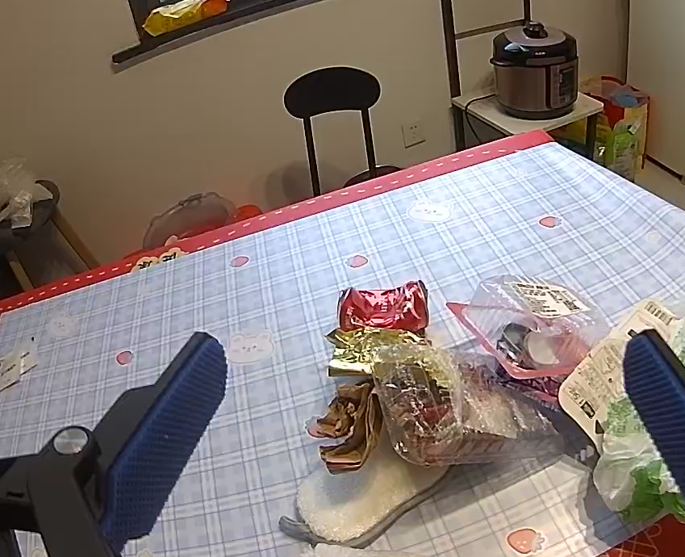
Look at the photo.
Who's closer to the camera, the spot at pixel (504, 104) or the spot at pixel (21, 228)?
spot at pixel (21, 228)
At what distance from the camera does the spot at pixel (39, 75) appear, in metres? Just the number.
1.14
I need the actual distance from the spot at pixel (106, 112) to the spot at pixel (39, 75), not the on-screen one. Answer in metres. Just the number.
0.24
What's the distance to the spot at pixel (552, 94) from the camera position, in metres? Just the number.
1.32
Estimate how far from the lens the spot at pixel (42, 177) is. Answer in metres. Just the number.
1.29
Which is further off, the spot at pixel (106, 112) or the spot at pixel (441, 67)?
spot at pixel (441, 67)
